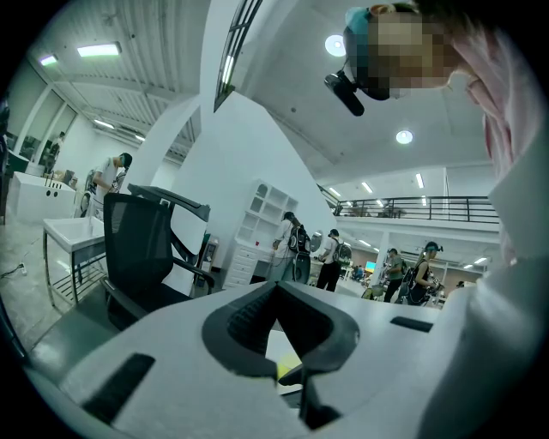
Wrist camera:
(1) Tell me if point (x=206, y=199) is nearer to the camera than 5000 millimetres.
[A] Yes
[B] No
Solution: A
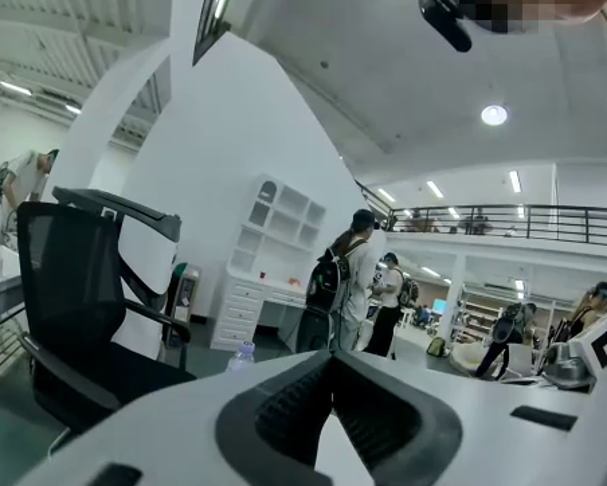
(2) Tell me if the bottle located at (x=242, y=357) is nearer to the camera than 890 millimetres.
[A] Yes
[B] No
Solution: A
